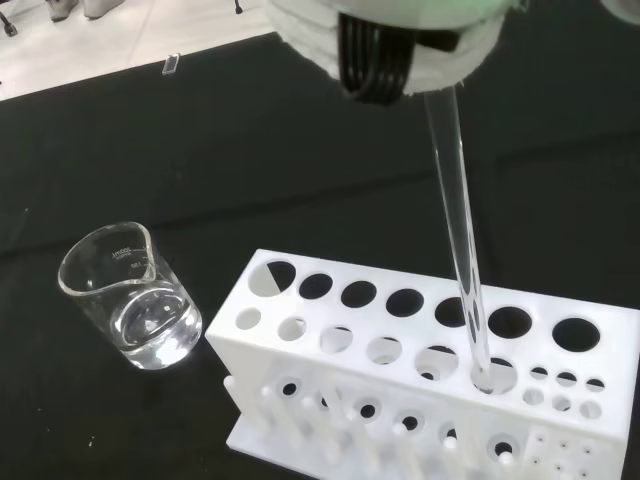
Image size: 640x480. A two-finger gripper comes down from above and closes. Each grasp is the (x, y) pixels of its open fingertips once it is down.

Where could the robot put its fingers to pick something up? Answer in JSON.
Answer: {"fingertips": [[67, 321], [175, 246]]}

